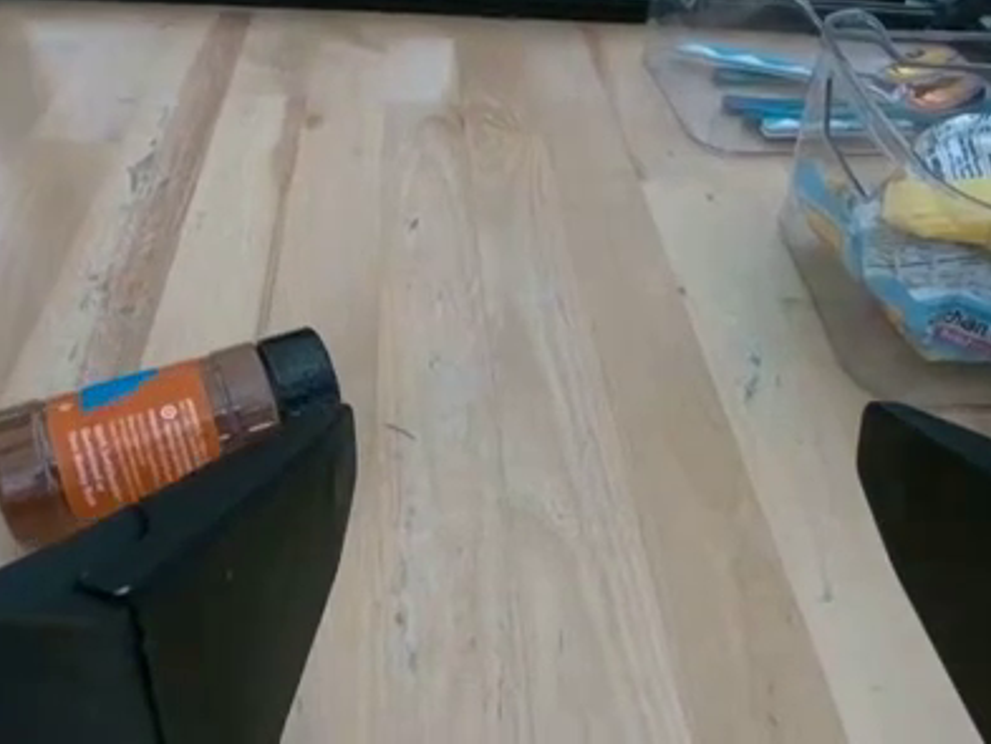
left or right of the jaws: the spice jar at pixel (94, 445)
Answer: Left, as far as I can tell.
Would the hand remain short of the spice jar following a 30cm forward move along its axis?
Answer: No
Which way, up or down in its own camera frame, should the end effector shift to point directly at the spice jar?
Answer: It has to go down to point at the spice jar.
